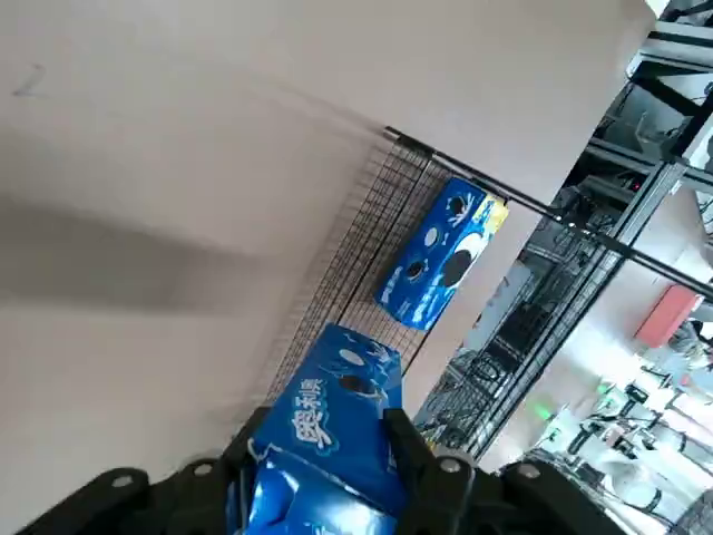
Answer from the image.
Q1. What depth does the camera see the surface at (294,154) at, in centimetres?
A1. 35.9 cm

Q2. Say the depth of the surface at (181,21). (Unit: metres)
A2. 0.260 m

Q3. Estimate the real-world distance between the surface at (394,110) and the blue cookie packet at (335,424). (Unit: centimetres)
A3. 33.5 cm

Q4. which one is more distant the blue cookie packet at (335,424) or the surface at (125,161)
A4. the surface at (125,161)

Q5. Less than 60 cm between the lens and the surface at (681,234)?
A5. no

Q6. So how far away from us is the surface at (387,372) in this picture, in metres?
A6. 0.184 m

